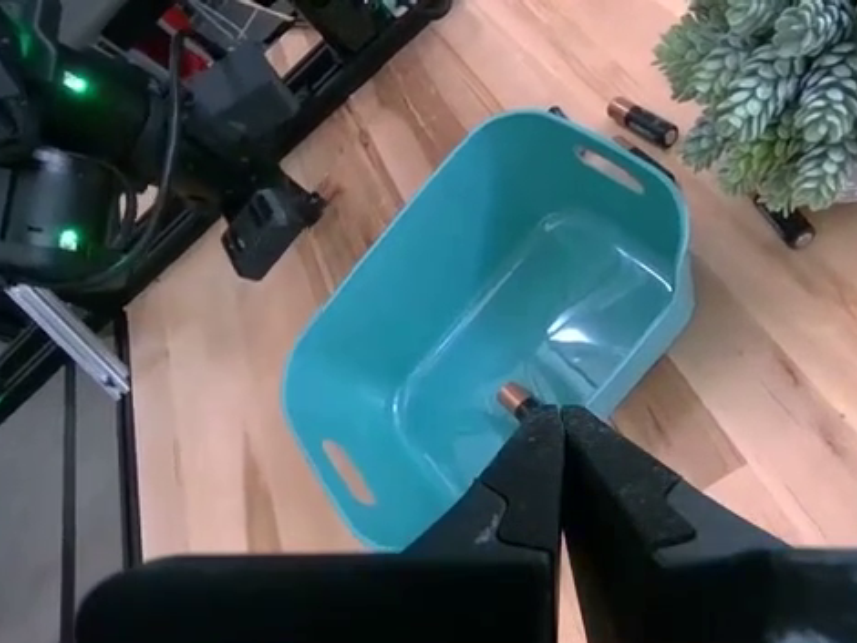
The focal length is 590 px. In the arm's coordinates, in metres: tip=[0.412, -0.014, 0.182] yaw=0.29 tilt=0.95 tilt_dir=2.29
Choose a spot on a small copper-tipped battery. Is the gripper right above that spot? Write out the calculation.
Small copper-tipped battery: at (511, 396)
Spot straight below the gripper: (754, 544)
Gap right in the image ≈ -0.112 m
Gap up in the image ≈ 0.083 m
Image right, in the arm's axes = (cos(yaw), sin(yaw)) = (cos(0.29), sin(0.29)) = (0.958, 0.286)
Image up, in the arm's axes = (-sin(yaw), cos(yaw)) = (-0.286, 0.958)
Move = gap right × image right + gap up × image up = -0.112 × (0.958, 0.286) + 0.083 × (-0.286, 0.958) = (-0.131, 0.047) m
New position = tip + move = (0.412, -0.014) + (-0.131, 0.047) = (0.281, 0.033) m
Length of the move = √((-0.131)² + 0.047²) = 0.139 m
Lined up (within 0.02 m)? 0.139 ≥ 0.02, so no
